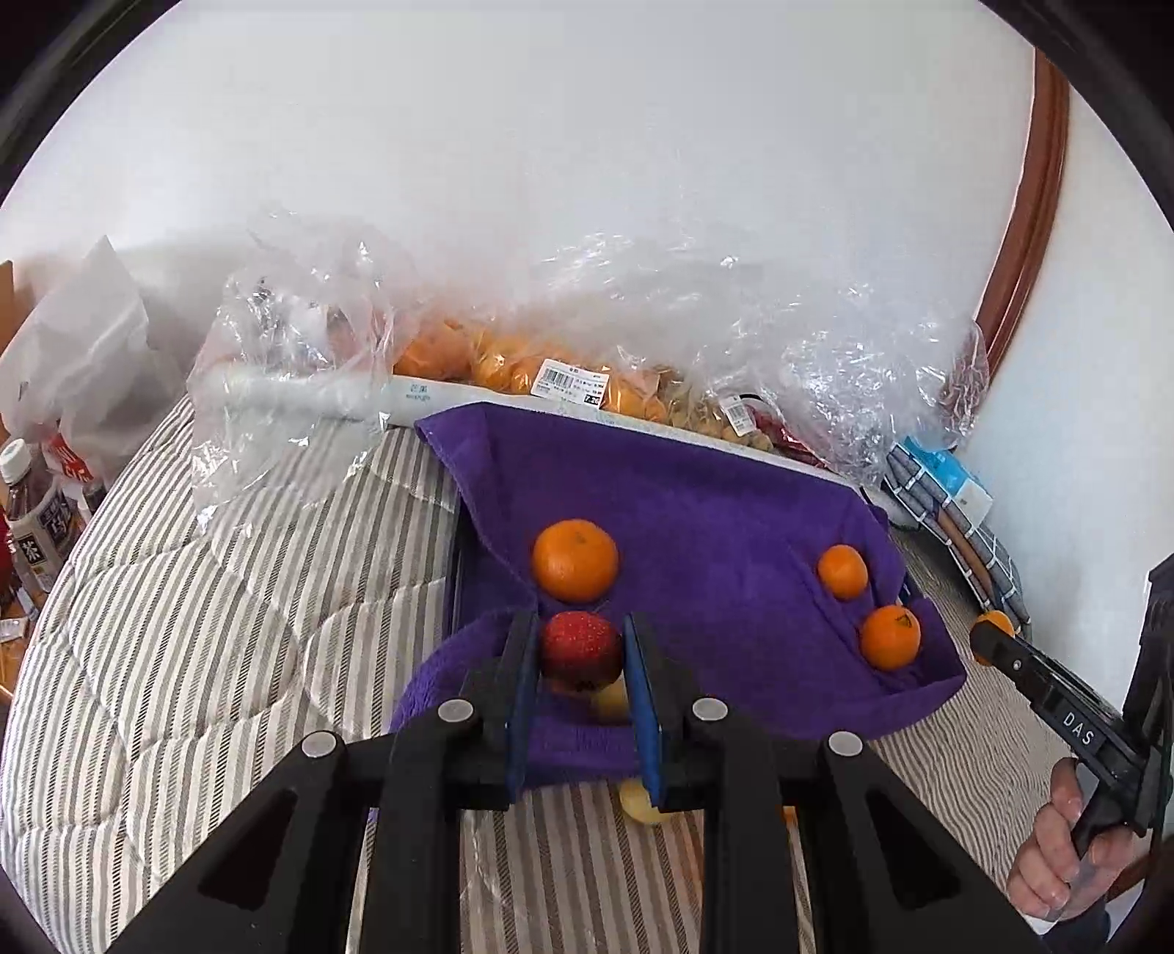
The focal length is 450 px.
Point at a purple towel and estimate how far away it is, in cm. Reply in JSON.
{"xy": [719, 538], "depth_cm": 29.1}
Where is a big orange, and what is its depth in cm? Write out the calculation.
Position in the image: (572, 558)
Edges: (531, 561), (618, 561)
Apparent size = 618 − 531 = 87 px
Actual size ≈ 4.2 cm
Depth = focal length × actual size ÷ apparent size = 450 × 4.2 ÷ 87 = 21.7 cm
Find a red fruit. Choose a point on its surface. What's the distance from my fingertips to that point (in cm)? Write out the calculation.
Where the fingertips would meet: pixel (580, 626), depth ≈ 13.1 cm
Red fruit: pixel (580, 643), depth ≈ 11.1 cm
Forward = object depth − fingertip depth = 11.1 − 13.1 = -2.0 cm
Right of the fingertips ≈ 0.0 cm
Down from the fingertips ≈ 0.0 cm
Total distance = √(forward² + right² + down²) = √((-2.0)² + 0.0² + 0.0²) = 2.0 cm
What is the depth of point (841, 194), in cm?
34.8
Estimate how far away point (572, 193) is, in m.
0.334
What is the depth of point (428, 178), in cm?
30.2
